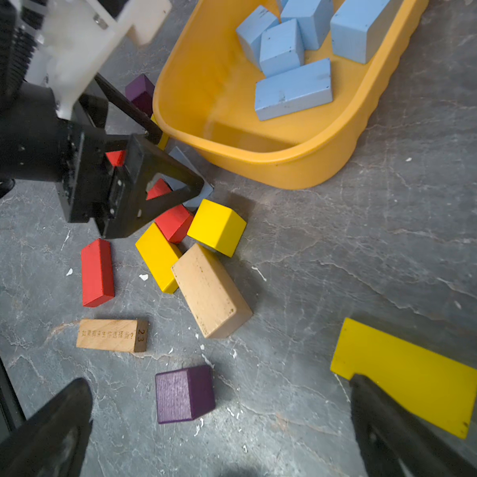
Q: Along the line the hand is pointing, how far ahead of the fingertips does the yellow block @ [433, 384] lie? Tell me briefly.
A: Close to 2.5cm.
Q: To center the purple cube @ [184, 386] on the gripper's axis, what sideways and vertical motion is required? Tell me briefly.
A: Move the gripper 2.4cm left and 7.1cm down.
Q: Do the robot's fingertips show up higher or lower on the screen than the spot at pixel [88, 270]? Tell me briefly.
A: In the picture, the robot's fingertips appear lower than the spot at pixel [88, 270].
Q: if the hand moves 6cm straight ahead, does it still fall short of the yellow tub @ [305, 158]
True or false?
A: True
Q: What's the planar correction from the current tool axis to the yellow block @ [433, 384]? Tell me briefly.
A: It's 10.4cm right and 3.1cm down in the gripper's frame.
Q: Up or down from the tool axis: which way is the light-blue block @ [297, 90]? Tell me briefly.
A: You'd move up.
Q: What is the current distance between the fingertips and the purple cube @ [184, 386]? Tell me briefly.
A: The purple cube @ [184, 386] is 9.2cm away.
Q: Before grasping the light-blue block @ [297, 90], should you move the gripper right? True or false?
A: True
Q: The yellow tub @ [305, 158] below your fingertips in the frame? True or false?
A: False.
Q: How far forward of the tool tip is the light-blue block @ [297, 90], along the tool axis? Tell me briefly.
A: Something like 17.4cm.
